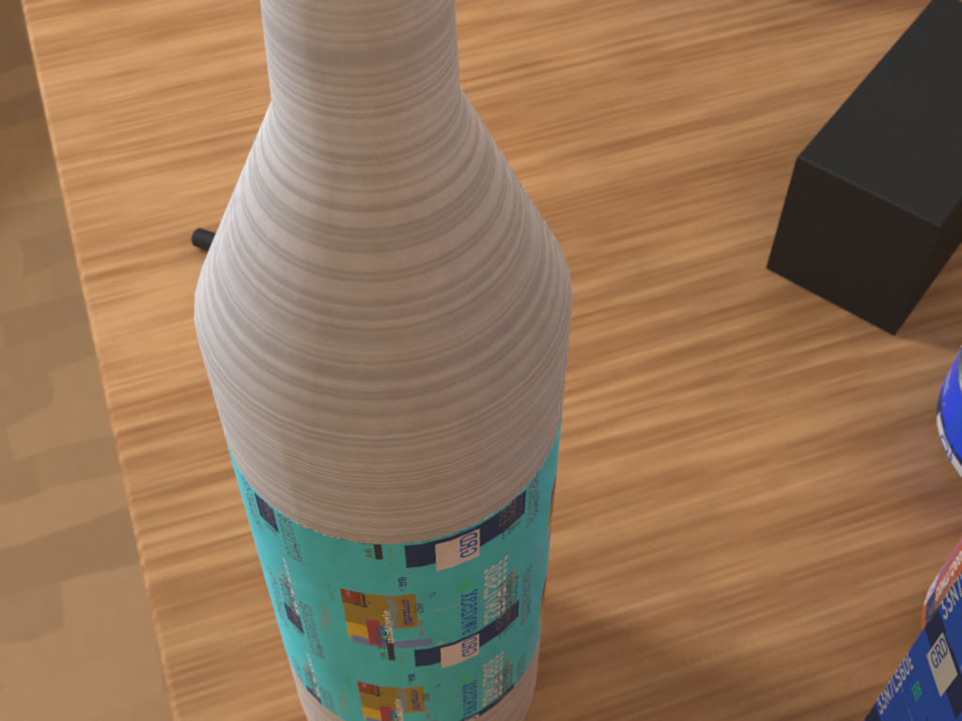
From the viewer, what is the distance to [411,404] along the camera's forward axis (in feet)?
0.771

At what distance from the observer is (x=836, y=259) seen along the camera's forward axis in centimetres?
48.1

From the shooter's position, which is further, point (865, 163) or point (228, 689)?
point (865, 163)

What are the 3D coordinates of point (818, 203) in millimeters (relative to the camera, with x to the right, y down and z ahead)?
(122, -57, 468)

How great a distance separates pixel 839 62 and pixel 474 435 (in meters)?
0.402

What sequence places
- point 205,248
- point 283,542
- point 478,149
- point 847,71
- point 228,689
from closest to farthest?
point 478,149
point 283,542
point 228,689
point 205,248
point 847,71

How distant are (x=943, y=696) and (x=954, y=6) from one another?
324 millimetres

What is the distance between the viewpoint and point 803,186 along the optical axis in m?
0.467

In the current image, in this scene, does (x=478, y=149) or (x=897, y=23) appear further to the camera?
(x=897, y=23)

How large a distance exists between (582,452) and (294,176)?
259mm

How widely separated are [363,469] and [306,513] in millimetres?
26

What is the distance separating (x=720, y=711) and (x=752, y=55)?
30.9cm

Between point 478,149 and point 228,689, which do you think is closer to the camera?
point 478,149

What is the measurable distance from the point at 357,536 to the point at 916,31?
34.3cm

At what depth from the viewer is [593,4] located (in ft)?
1.985

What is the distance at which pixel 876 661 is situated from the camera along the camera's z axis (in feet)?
1.354

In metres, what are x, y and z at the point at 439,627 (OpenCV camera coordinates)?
(-0.010, 0.063, 0.304)

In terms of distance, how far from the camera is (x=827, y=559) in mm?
434

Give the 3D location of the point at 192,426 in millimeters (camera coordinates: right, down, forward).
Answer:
(-103, 24, 465)

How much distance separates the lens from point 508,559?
0.296m

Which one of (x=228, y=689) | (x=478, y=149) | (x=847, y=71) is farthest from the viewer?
(x=847, y=71)

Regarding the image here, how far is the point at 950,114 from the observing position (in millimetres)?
472

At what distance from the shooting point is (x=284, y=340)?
0.762 feet
